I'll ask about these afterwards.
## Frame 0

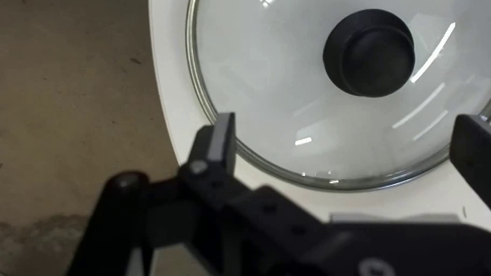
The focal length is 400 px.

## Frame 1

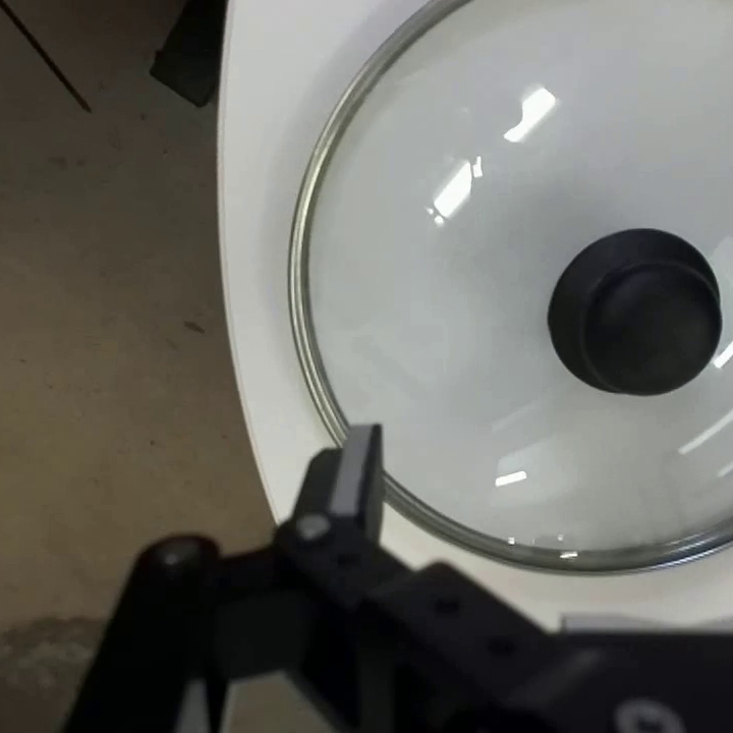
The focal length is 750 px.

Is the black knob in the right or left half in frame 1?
Right.

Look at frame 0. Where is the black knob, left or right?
Right.

